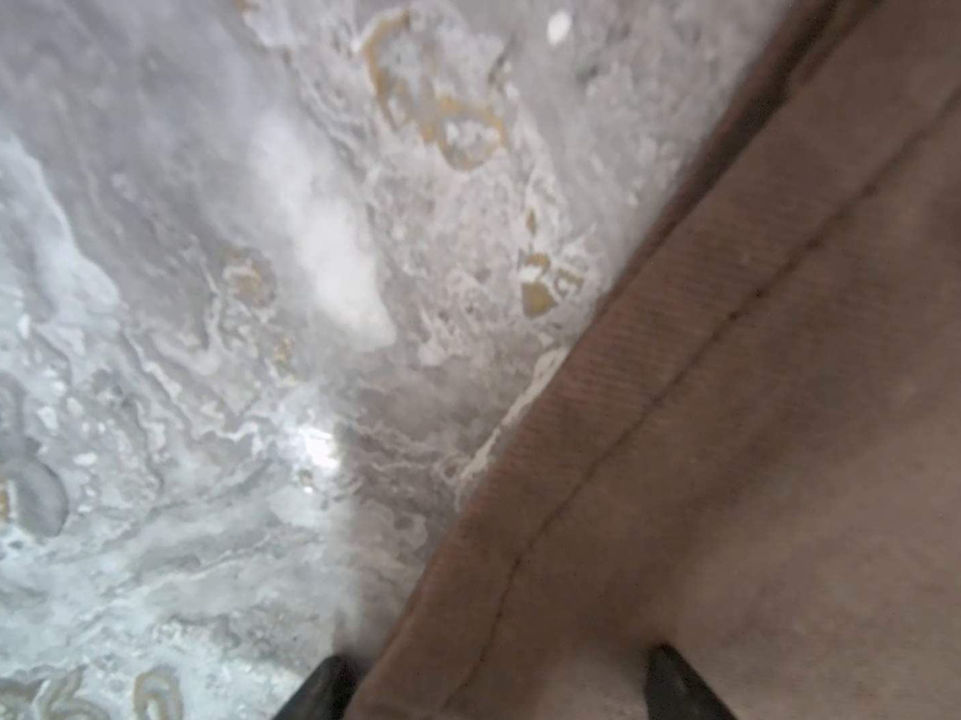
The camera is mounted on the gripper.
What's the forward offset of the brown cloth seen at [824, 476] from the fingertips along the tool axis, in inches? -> Still 0.2 in.
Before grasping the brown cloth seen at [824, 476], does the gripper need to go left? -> no
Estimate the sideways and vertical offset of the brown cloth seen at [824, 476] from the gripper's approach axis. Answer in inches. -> Go 2.3 in to the right and 1.7 in up.
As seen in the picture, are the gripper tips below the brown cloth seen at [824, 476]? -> Yes.
